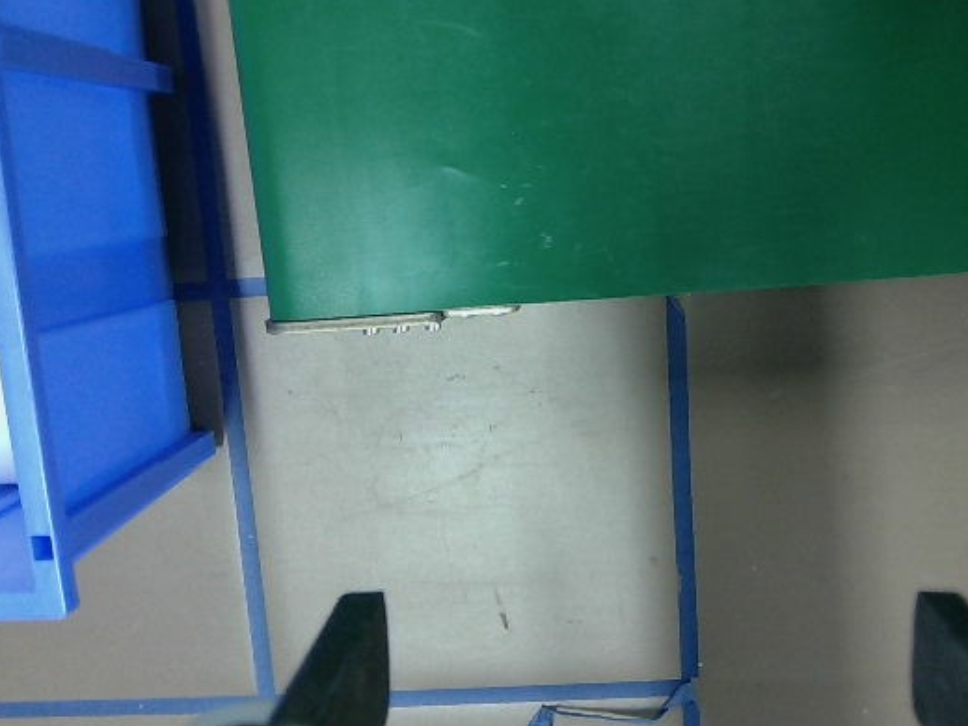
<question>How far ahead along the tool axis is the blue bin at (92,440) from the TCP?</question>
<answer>8.2 inches.</answer>
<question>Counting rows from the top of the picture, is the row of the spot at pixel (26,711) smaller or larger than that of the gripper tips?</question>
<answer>Larger.</answer>
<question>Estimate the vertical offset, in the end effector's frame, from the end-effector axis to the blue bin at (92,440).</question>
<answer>Down: 1.1 inches.</answer>
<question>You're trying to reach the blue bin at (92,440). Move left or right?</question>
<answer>Left.</answer>
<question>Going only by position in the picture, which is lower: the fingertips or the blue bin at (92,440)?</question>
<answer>The fingertips.</answer>
